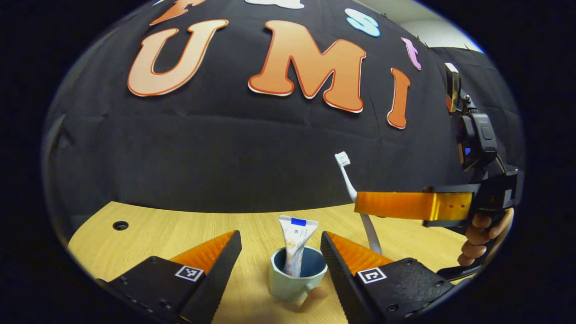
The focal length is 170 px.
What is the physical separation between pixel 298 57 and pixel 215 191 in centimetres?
51.9

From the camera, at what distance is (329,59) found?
42.1 cm

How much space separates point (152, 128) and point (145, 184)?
0.197m

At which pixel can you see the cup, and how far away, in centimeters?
[293, 281], 15.2 centimeters

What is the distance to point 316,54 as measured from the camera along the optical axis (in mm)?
404

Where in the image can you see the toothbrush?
(353, 191)

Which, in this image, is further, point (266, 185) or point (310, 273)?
point (266, 185)

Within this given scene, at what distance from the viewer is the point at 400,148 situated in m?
0.631

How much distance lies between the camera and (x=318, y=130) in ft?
1.588

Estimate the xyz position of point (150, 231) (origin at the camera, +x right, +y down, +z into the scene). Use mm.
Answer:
(-349, 201, 265)

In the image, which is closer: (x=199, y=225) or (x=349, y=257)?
(x=349, y=257)

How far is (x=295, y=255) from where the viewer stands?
0.579 ft

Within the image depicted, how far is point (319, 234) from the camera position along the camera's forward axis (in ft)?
1.288

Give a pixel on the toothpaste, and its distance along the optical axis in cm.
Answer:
[296,244], 17.8 cm

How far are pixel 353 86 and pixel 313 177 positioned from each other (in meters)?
0.385

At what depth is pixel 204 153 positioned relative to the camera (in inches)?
15.63

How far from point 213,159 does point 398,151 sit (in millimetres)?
762

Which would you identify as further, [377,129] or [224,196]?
[377,129]

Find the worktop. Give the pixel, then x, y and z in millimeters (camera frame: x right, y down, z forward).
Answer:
(167,231), at (-303, 201, 292)

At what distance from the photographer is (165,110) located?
12.75 inches

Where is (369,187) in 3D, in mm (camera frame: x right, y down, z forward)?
(344, 117, 615)
